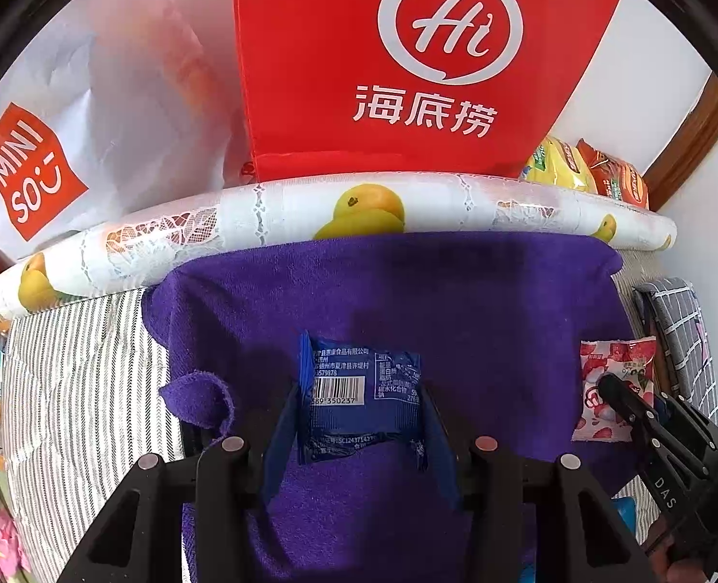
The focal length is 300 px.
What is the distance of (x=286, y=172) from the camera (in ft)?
0.64

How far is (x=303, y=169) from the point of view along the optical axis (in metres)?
0.19

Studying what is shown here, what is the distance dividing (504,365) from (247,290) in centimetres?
17.1

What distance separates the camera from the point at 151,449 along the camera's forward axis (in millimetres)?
127

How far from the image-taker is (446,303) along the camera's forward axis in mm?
193

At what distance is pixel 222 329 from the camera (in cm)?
15.4

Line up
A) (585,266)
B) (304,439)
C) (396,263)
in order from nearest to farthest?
(304,439) < (396,263) < (585,266)

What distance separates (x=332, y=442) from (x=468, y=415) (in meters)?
0.10

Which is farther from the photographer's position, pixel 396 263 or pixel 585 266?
pixel 585 266

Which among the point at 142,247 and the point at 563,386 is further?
the point at 563,386

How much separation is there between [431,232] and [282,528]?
19.4cm

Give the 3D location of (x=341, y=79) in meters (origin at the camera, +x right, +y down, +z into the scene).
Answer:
(-0.010, -0.121, 0.137)

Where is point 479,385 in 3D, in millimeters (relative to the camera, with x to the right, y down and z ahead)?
(77, 59, 170)

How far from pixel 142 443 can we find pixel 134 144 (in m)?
0.18

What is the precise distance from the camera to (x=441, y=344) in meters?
0.18

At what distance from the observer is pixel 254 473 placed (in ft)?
0.20

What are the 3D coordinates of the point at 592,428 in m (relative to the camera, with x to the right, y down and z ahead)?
(0.174, 0.097, 0.150)

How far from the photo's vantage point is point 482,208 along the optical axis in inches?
6.89

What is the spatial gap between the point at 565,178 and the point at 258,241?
31.0 centimetres

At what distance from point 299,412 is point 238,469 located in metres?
0.04

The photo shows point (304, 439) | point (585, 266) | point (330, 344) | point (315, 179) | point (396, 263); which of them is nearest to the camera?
point (304, 439)

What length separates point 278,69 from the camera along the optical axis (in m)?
0.12
